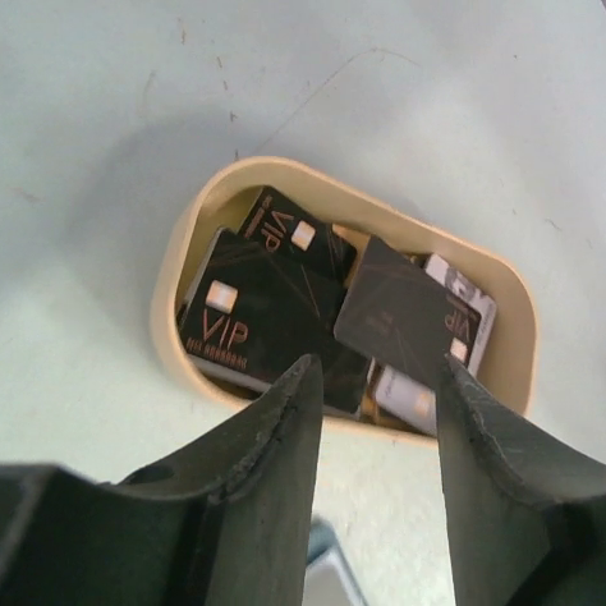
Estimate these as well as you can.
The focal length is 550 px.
Does the beige tray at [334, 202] appear on the left or right relative to the tool tip?
Answer: left
Does the direction the gripper faces take it within 1 inch of the dark card at [258, 318]? Reply YES or NO.
Answer: NO
distance gripper fingertips→the black VIP card at [405, 321] (inches)?
Answer: 5
Robot self-check: advance 3.7 inches in gripper direction; still short of the dark card at [258, 318]? Reply YES or NO.
Answer: NO
Would the hand remain short of the beige tray following a 9.3 inches forward move along its axis? Reply YES or NO.
Answer: NO
